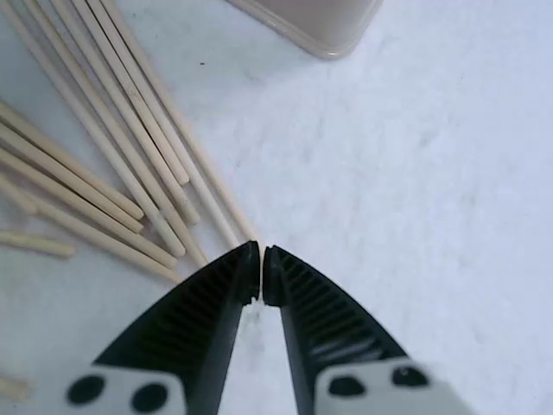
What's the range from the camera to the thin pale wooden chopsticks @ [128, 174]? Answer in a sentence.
The depth is 18.0 cm.
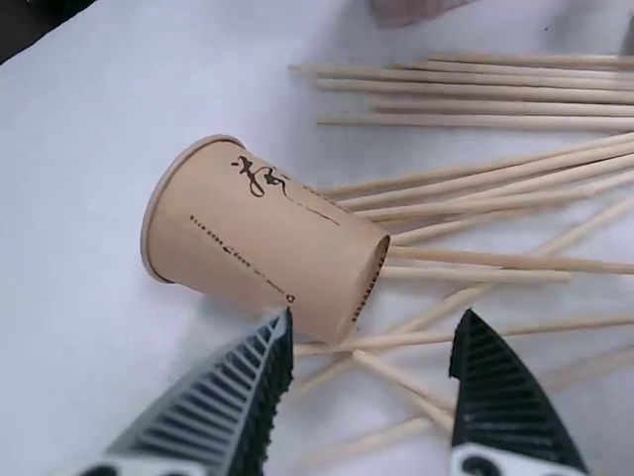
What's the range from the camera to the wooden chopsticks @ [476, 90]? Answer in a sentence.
The depth is 20.9 cm.
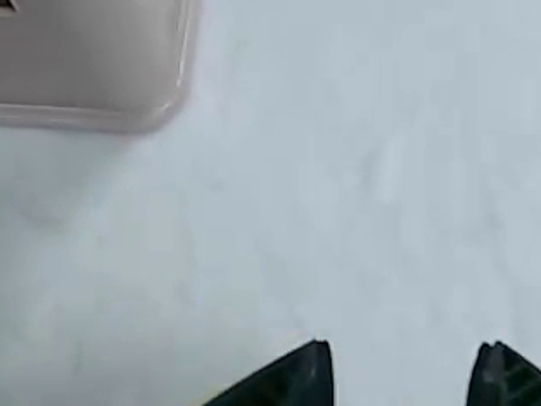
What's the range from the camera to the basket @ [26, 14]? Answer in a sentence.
The depth is 20.2 cm.
